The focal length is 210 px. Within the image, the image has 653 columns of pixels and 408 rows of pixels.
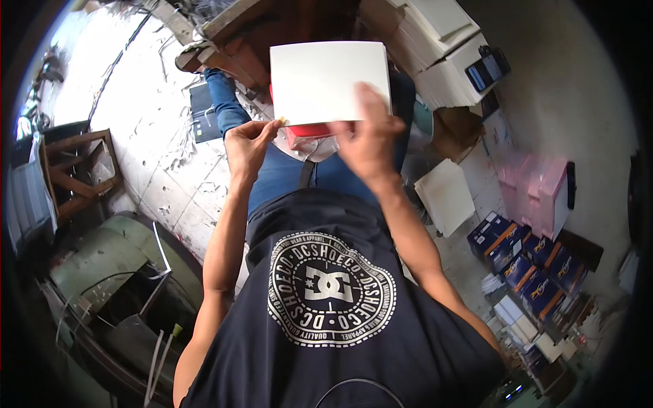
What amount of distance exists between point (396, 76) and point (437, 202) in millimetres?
450

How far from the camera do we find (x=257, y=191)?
46.9 centimetres

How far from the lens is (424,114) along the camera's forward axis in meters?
0.752

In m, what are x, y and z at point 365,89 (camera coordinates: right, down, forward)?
(0.061, -0.177, 0.285)

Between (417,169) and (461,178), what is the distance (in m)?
0.180

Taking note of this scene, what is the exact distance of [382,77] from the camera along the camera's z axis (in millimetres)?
329

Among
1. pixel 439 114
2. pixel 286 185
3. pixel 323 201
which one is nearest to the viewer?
pixel 323 201

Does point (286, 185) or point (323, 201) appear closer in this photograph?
point (323, 201)

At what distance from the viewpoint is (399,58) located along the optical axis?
58.0 cm

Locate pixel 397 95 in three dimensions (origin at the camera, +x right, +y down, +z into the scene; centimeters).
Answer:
(18.3, -27.9, 46.5)

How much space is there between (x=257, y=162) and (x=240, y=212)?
0.089 metres

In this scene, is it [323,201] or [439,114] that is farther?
[439,114]

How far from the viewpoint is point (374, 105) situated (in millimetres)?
284

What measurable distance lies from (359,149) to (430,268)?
0.262 m

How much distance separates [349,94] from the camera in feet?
0.975

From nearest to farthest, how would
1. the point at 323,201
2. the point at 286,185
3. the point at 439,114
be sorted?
the point at 323,201 → the point at 286,185 → the point at 439,114

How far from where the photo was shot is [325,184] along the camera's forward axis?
461mm

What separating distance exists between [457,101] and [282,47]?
538mm

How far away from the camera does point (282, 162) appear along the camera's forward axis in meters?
0.499

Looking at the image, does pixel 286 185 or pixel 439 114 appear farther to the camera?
pixel 439 114

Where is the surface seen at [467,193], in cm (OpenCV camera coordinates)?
(54.8, -3.7, 67.6)

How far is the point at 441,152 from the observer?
101.1cm

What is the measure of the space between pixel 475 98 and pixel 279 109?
20.28 inches
